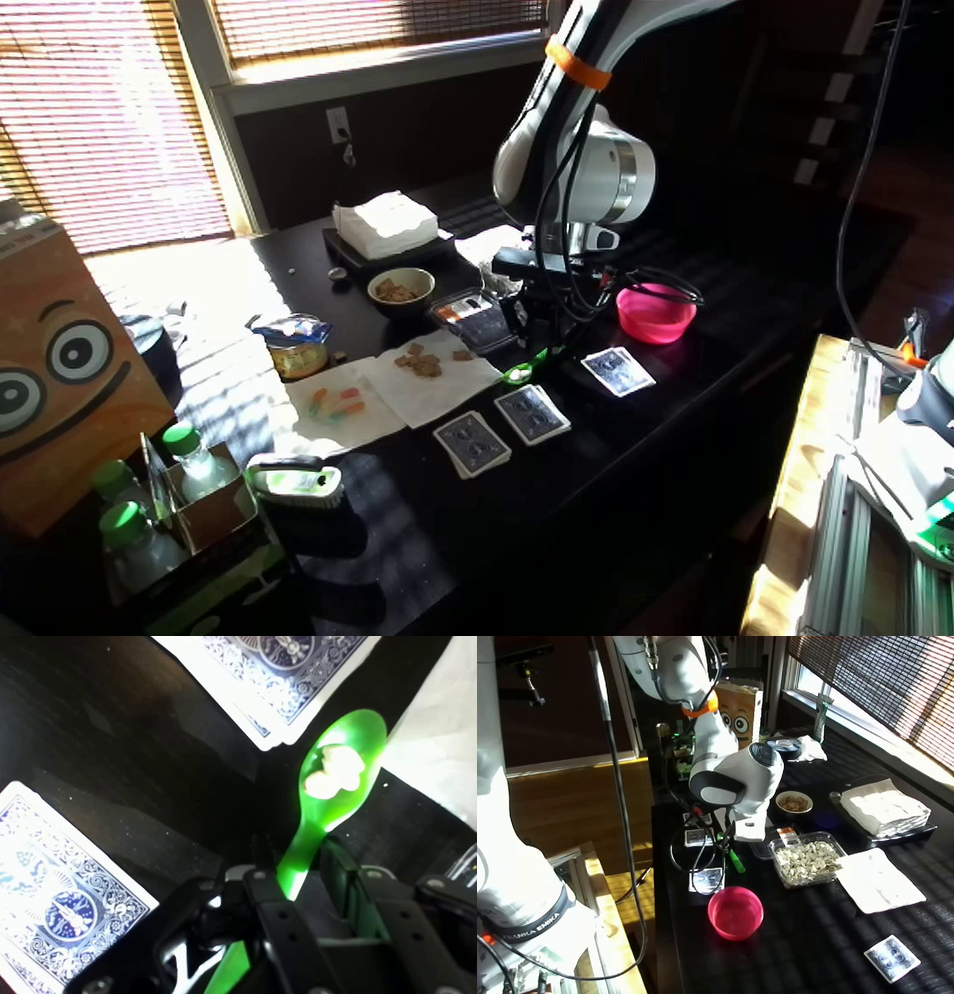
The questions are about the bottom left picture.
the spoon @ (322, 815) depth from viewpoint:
159mm.
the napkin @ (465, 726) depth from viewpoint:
173mm.
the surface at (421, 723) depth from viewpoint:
171mm.
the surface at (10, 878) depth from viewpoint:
167mm.
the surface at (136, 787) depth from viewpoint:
167mm.
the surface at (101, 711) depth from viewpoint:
163mm.
